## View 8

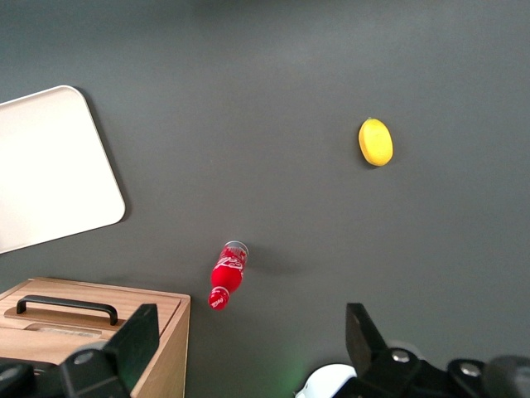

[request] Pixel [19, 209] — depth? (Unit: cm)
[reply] roughly 62.2cm
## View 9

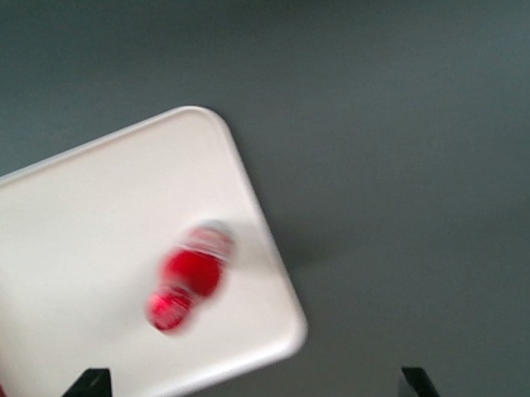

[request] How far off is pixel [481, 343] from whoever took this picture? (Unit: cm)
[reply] roughly 51.2cm
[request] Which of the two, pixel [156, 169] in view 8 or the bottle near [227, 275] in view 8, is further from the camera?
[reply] pixel [156, 169] in view 8
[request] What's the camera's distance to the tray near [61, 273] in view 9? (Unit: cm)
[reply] roughly 49.8cm
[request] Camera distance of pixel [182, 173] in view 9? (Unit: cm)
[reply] roughly 48.6cm
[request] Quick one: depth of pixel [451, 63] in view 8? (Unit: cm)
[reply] roughly 55.9cm
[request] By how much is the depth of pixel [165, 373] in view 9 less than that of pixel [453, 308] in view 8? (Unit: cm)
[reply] 14.9cm
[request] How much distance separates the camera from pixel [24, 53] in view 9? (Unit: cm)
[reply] roughly 47.1cm
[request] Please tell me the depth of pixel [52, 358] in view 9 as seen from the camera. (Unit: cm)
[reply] roughly 51.0cm
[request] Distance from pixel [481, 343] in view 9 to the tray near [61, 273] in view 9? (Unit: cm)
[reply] roughly 44.9cm
